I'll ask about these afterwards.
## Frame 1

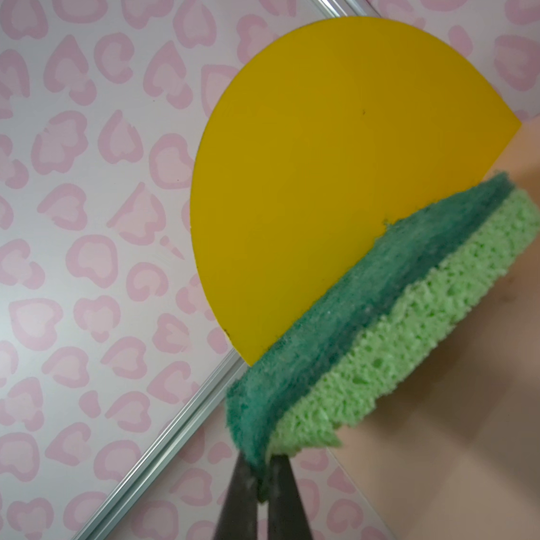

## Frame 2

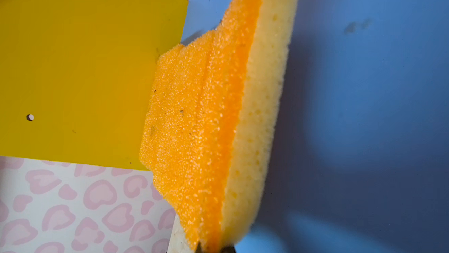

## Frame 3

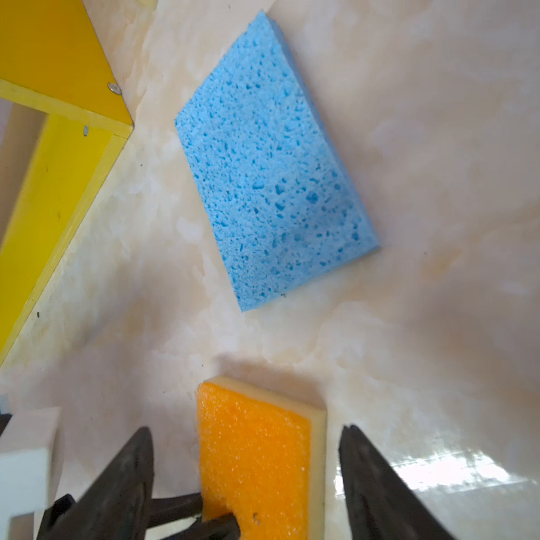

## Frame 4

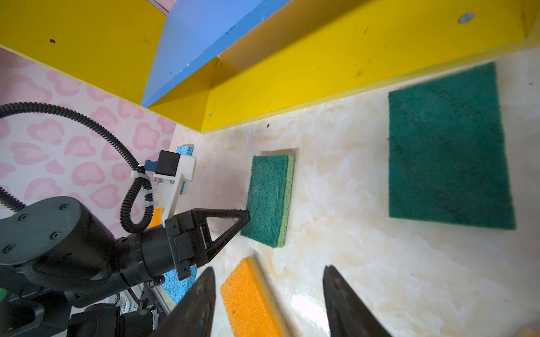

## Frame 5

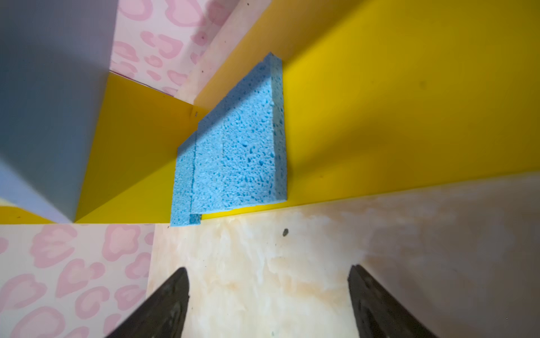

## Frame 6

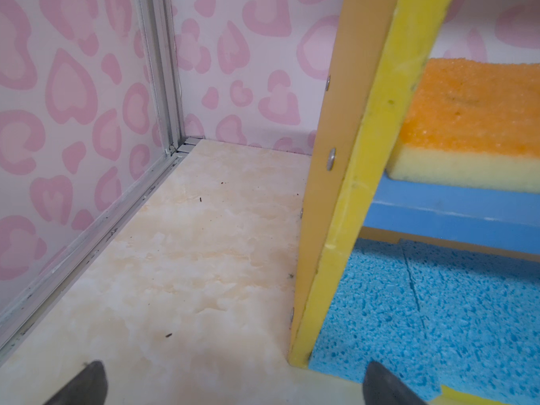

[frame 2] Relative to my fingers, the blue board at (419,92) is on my right.
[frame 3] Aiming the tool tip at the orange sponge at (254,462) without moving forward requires 0.6 centimetres to the right and 5.9 centimetres down.
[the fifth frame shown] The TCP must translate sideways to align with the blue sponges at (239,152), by 2.5 centimetres to the left.
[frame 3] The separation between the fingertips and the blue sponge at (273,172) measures 10.7 centimetres.
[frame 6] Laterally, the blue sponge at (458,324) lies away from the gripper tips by 16.6 centimetres to the right.
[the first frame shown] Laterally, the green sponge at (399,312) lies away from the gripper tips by 4.1 centimetres to the right.
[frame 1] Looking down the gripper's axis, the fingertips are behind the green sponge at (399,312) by 1.7 centimetres.
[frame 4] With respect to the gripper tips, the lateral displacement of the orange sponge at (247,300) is 2.4 centimetres to the left.
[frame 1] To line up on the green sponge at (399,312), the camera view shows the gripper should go up.
